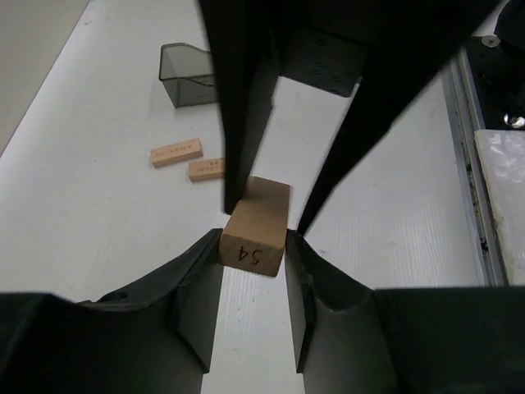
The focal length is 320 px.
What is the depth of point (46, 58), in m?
0.58
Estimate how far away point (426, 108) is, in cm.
49.3
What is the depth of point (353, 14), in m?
0.11
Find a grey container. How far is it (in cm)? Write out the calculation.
Pixel: (195, 61)
Edge pixels: (181, 44), (190, 105)
Apparent size = √((190 - 181)² + (105 - 44)²) = 62 px
Physical size ≈ 9.7 cm
Distance = focal length · physical size / apparent size = 320 · 9.7 / 62 = 50.1 cm
